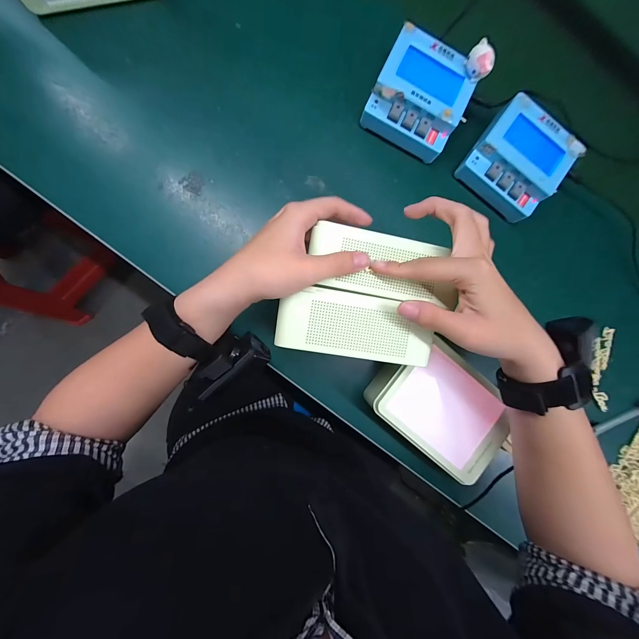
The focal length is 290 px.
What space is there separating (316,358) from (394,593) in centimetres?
27.2

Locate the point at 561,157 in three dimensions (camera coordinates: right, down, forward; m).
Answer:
(0.280, -0.188, 0.336)

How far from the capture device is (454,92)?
0.322 meters

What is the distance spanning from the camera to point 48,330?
41.41 inches

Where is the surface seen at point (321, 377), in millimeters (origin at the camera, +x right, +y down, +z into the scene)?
(2, 71, 355)

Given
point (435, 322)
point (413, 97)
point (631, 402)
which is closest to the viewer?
point (435, 322)

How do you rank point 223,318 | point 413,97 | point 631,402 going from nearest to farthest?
point 223,318
point 413,97
point 631,402

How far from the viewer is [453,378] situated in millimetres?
309

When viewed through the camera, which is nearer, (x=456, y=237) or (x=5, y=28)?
(x=456, y=237)

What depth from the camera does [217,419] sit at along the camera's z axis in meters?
0.459

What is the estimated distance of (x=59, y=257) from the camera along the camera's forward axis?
1030 mm

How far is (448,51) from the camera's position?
12.58 inches

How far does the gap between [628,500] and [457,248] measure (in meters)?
0.449

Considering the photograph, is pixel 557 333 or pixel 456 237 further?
pixel 557 333

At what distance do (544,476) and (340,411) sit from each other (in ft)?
0.647

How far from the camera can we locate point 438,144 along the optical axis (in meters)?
0.337

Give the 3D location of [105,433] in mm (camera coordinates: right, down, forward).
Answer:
(-185, 98, 250)

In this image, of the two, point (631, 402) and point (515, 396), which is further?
point (631, 402)

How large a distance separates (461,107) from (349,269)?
0.825 feet

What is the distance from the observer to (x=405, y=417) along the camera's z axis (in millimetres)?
302

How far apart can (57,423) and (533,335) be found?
38.4cm

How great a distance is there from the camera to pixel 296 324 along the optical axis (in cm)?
24.3

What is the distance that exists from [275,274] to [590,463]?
28.7cm
